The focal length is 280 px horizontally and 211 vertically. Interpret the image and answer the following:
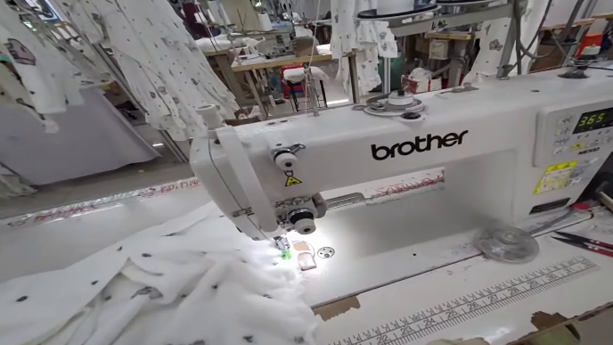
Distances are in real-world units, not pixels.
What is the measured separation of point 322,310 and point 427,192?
0.284 meters

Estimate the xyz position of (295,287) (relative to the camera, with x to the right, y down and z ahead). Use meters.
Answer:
(-0.012, 0.169, 0.297)

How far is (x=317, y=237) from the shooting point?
383 millimetres

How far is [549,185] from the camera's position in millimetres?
302

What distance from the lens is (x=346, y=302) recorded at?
0.920 ft

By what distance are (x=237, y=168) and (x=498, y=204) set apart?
1.082 feet

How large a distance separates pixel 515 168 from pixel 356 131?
196 mm

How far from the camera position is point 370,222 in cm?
39.2

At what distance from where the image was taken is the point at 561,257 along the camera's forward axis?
0.899ft

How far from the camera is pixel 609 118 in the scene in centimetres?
24.6

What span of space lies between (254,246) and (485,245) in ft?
0.953

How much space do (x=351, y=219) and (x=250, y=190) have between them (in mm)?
251

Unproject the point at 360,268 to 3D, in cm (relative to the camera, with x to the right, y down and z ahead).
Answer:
(6.5, 15.3, 31.6)

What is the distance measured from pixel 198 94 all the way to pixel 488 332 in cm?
194.2

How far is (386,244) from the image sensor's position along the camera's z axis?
34.7cm

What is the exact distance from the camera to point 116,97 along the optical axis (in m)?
2.569

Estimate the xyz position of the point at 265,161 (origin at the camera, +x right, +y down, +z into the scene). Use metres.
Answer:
(-0.030, -0.011, 0.224)

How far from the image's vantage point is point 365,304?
0.894 feet
